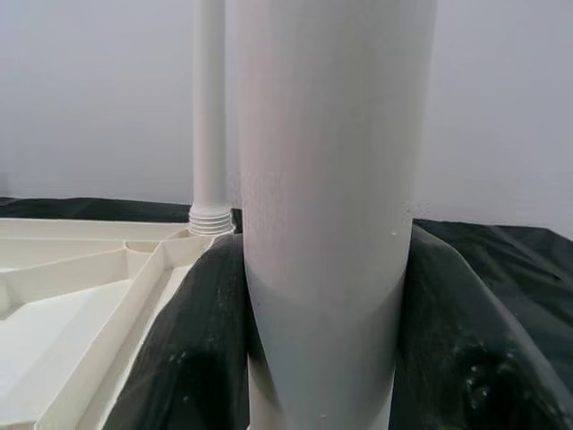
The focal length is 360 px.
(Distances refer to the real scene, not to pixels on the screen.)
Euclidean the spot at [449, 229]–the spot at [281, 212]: 57 centimetres
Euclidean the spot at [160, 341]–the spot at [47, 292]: 33 centimetres
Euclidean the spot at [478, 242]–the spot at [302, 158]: 55 centimetres
